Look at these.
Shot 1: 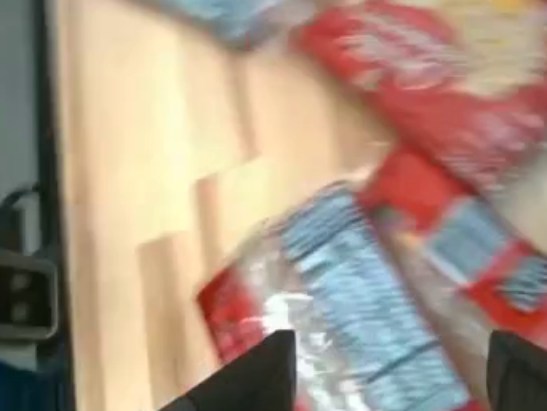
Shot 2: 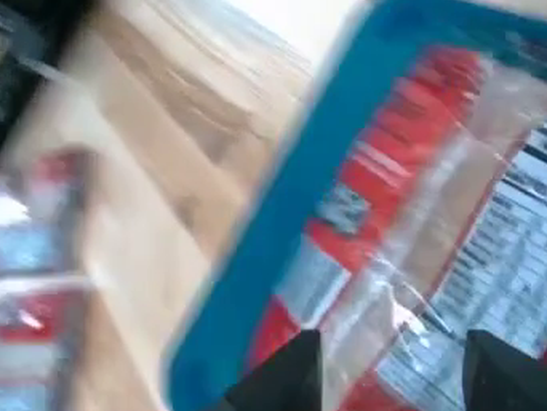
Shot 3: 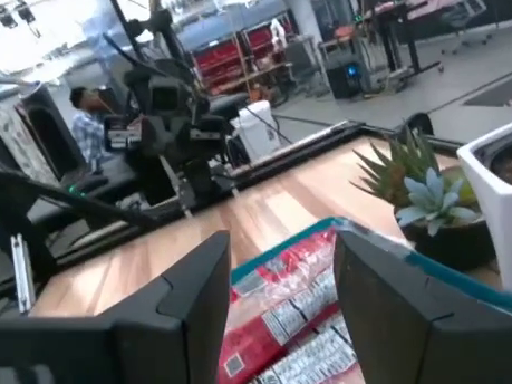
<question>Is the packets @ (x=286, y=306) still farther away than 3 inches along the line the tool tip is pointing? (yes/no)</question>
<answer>Yes</answer>
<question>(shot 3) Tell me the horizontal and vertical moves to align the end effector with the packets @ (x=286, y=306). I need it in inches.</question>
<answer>0.8 to the right, then 5.6 down</answer>
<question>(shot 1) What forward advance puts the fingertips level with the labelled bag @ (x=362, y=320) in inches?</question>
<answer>5.6</answer>
